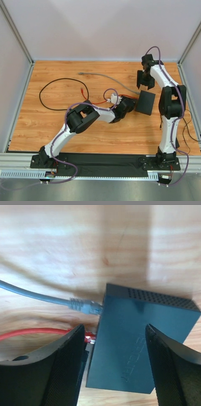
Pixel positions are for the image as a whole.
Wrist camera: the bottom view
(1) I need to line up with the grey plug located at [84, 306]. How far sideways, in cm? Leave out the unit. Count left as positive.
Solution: 3.1
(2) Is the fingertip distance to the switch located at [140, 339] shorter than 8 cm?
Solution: Yes.
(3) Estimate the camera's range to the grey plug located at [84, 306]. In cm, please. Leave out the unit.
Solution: 16.4
